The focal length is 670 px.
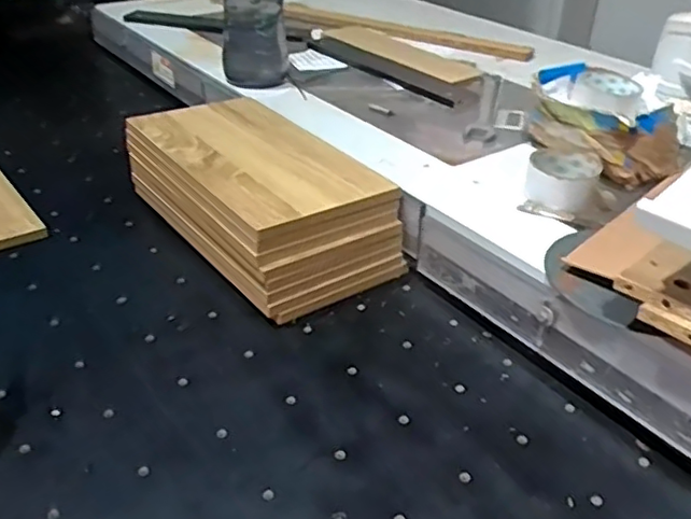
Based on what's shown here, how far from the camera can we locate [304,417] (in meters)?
0.653

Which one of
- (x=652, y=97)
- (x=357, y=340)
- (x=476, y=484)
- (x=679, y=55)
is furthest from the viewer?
(x=679, y=55)

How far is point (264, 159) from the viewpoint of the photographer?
0.876 metres

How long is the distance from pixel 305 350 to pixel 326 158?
286 millimetres

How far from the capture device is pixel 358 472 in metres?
0.596

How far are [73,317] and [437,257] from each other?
1.411 feet

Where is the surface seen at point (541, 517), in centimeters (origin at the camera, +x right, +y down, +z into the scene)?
(16.4, 21.6, 56.1)

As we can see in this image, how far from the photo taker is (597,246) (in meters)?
0.679

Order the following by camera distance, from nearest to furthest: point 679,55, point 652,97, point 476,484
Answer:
1. point 476,484
2. point 652,97
3. point 679,55

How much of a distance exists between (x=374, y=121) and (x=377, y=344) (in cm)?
43.9

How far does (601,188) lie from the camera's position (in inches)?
30.55

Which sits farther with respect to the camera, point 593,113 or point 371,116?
point 371,116

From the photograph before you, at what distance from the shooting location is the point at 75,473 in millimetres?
588

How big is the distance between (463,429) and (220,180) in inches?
16.21

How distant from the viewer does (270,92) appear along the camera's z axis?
1.185m

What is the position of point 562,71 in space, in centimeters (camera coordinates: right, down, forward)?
(29.9, -25.9, 92.5)

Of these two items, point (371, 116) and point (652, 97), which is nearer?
point (652, 97)

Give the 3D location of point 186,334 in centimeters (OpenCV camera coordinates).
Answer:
(-18.0, 8.5, 76.2)

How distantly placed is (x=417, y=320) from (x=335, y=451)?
222mm

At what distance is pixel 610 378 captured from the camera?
0.644 meters

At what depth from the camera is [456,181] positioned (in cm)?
87.3

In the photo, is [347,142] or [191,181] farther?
[347,142]

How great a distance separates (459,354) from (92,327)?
0.416 meters
